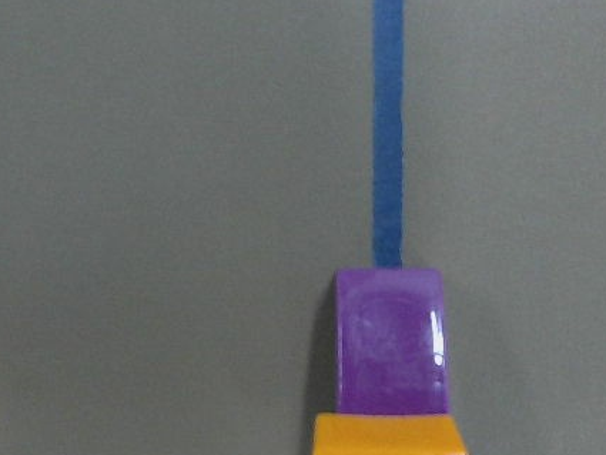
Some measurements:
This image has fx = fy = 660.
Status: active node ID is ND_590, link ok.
Check if the point at column 70, row 67 is closer to camera than the purple brick at pixel column 389, row 340. -> no
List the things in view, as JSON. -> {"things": ["purple block", "orange object", "blue strip"]}
Give me the direct distance from the purple brick at pixel column 389, row 340 to the point at column 143, row 133. [centimetres] Number only. -> 10.3
The point at column 344, row 298: more than 9 cm from the lens or not? -> yes
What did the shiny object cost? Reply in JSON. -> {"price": null, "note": "can't tell from the photo"}
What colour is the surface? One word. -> Grey
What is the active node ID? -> It's ND_590
